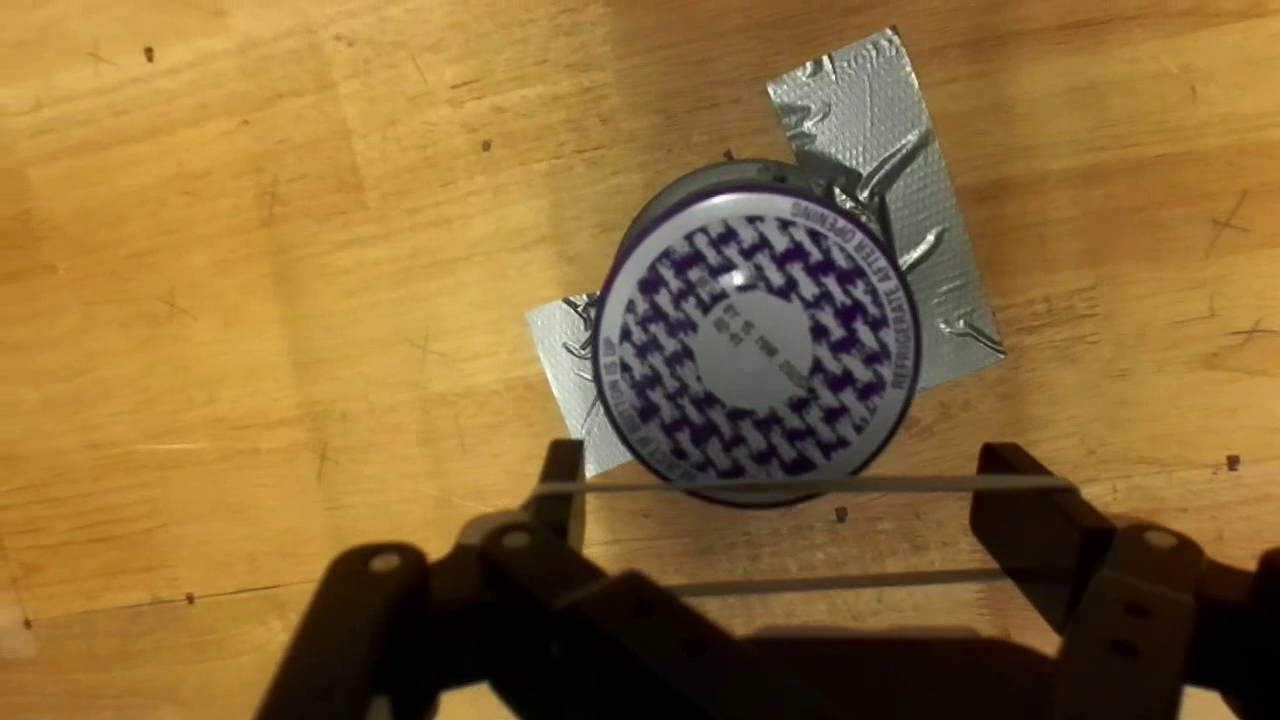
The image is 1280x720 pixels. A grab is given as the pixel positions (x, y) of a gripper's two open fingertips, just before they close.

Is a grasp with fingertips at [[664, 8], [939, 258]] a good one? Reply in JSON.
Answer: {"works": false, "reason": "slips"}

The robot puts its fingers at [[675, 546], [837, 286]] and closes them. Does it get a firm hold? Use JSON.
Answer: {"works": false, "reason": "finger_hits_object"}

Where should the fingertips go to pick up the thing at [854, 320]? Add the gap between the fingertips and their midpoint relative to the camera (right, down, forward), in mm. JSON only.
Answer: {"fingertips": [[571, 360], [939, 308]], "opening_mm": 87, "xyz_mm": [25, -7, 173]}

